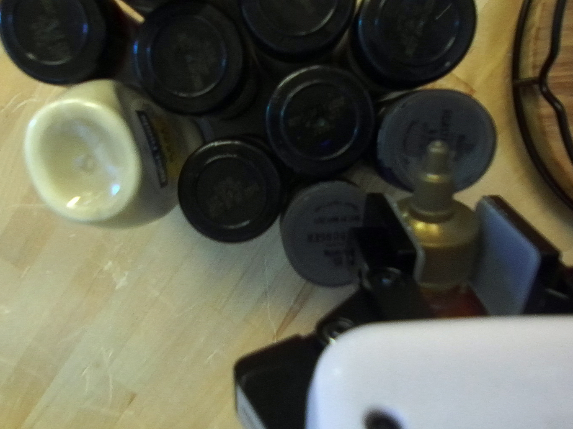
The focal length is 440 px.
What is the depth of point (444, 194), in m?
0.149
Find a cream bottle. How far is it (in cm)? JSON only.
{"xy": [108, 146], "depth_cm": 15.0}
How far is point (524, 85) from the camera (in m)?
0.242
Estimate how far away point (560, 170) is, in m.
0.250
